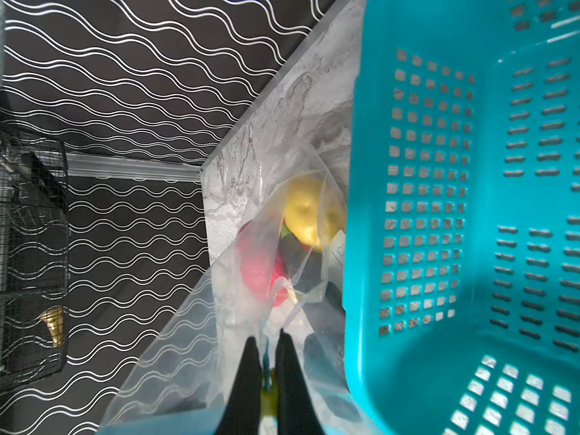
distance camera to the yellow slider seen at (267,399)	7.4 cm
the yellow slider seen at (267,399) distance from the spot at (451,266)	17.1 cm
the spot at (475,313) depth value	20.0 cm
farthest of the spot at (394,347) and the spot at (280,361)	the spot at (394,347)
